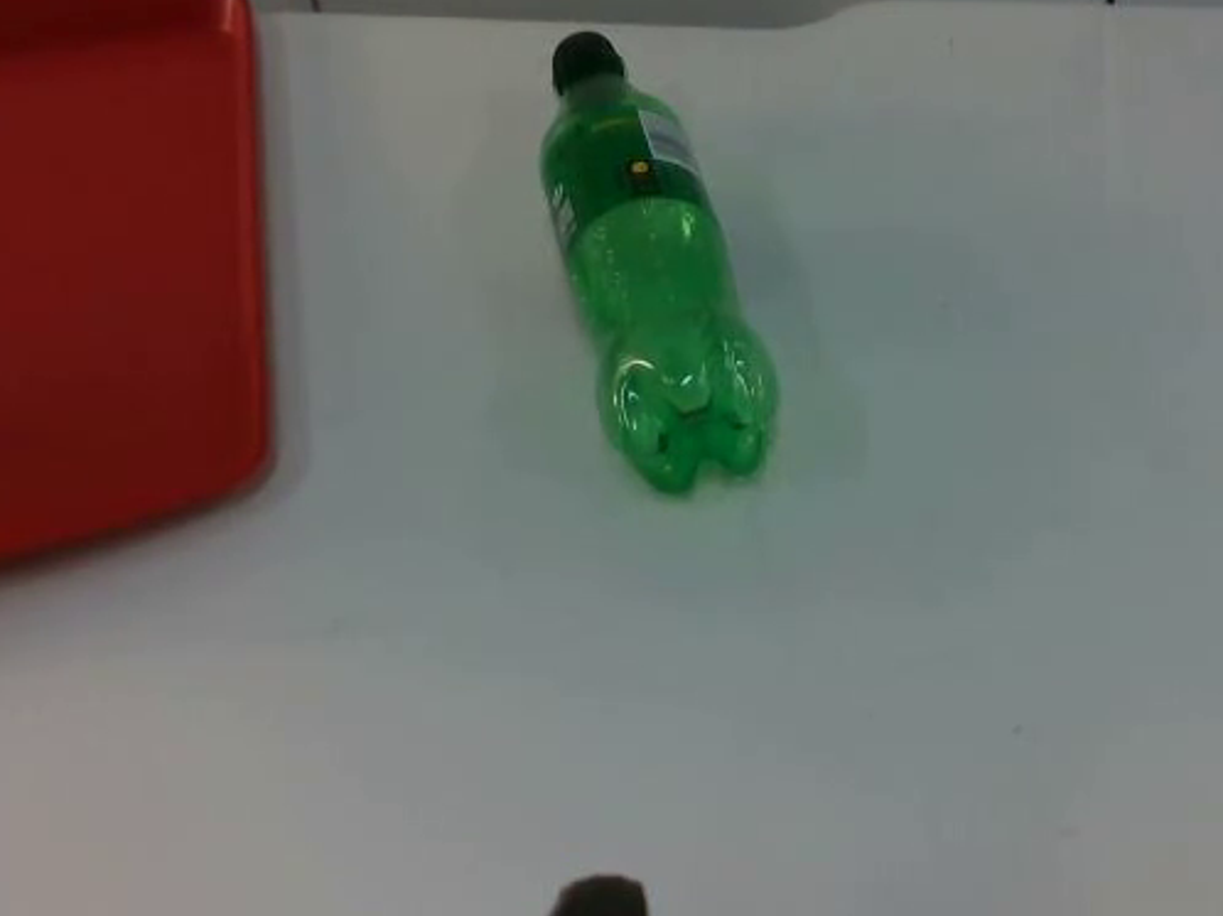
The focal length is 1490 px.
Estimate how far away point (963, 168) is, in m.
0.633
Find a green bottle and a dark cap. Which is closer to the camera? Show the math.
Green bottle: at (686, 381), depth ≈ 48.7 cm
Dark cap: at (583, 55), depth ≈ 63.7 cm
Comparison: 48.7 < 63.7
Closer: green bottle
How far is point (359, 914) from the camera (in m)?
0.421
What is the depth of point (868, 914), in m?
0.413
